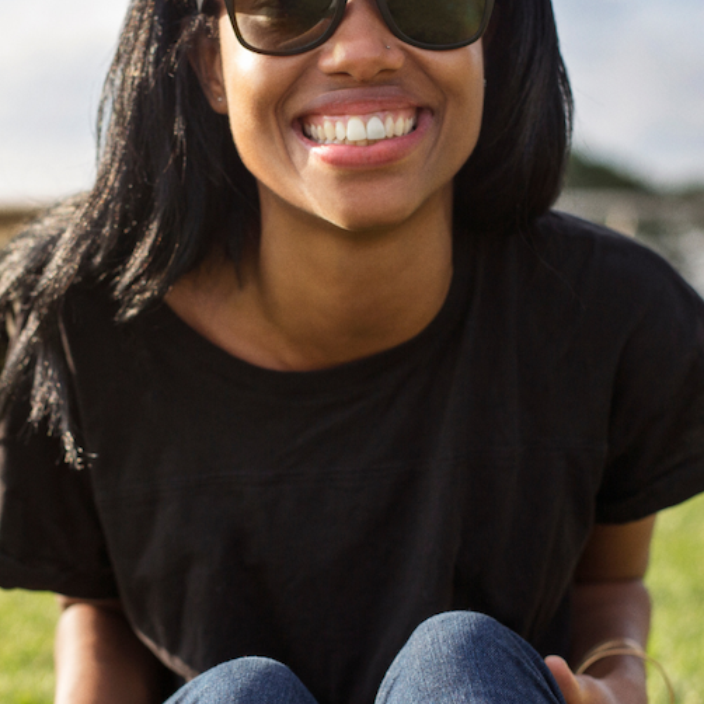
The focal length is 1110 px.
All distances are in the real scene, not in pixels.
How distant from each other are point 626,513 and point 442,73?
0.76m

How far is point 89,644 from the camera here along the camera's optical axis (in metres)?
1.84

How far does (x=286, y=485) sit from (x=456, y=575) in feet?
0.95

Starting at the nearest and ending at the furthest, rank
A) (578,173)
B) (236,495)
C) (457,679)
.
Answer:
(457,679), (236,495), (578,173)

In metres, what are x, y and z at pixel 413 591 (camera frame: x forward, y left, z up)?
(1.63, -0.09, -0.35)

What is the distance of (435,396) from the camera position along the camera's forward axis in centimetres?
170

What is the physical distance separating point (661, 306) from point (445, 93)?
0.49m

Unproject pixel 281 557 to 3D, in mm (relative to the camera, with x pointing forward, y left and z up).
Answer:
(1661, 106, -306)

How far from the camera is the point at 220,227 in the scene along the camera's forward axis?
1.84 meters

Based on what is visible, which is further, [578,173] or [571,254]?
[578,173]

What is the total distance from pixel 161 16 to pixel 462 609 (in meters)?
1.04

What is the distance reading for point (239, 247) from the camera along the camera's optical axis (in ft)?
5.98

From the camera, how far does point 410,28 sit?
5.12 ft

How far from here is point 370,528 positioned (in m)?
1.66

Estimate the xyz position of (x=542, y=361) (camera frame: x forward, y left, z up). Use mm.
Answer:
(1724, -294, -14)

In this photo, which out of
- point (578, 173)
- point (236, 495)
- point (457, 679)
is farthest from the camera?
point (578, 173)

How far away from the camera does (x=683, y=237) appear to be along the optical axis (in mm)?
16560

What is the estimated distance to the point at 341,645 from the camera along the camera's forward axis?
1.67m

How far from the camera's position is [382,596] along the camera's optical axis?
1.67 meters

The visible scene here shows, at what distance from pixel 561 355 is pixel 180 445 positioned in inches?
23.8

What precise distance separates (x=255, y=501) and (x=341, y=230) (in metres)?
0.43

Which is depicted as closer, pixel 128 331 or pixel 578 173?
pixel 128 331

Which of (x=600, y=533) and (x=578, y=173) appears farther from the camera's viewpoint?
(x=578, y=173)
